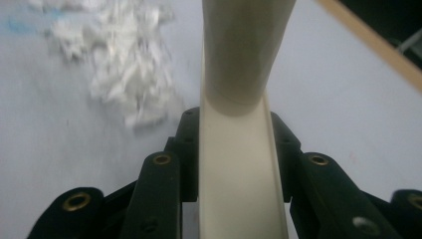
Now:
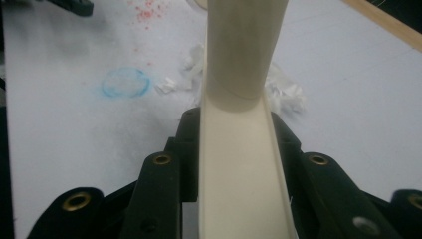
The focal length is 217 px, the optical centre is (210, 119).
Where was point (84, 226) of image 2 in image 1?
on the gripper
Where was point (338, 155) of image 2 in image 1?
hidden
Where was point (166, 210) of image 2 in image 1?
on the gripper
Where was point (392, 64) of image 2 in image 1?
[307, 24]
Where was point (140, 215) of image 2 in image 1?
on the gripper
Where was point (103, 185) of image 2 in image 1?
[3, 112]
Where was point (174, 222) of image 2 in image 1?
on the gripper
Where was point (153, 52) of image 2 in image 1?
out of view
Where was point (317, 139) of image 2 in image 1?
hidden
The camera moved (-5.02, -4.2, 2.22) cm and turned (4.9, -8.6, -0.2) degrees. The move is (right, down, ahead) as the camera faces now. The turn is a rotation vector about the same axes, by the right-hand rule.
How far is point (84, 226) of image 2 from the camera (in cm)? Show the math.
Same point in image 1: it moves with the camera, so can't triangulate
Depth ≈ 5.1 cm
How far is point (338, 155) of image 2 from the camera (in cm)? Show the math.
Same point in image 1: hidden, so can't triangulate
Depth ≈ 20.1 cm
